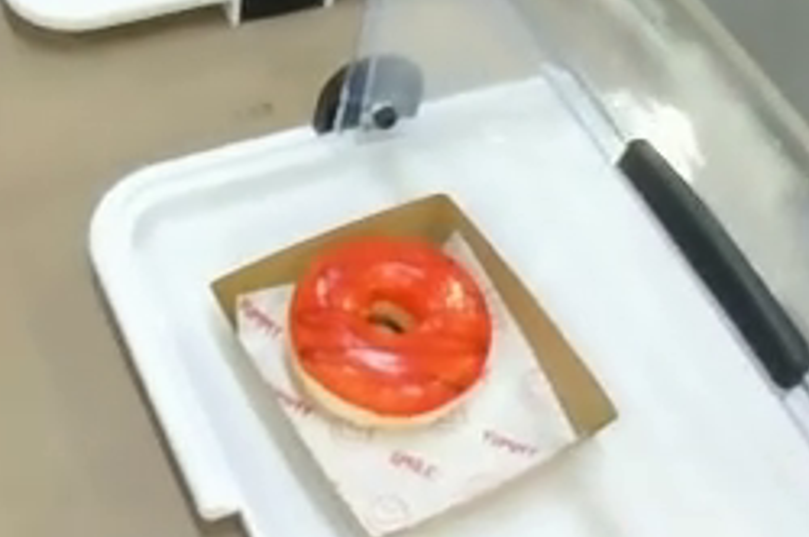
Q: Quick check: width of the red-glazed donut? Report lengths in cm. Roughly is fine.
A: Best guess: 9cm.
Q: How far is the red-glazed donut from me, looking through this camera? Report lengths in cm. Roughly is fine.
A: The red-glazed donut sits about 52cm away.
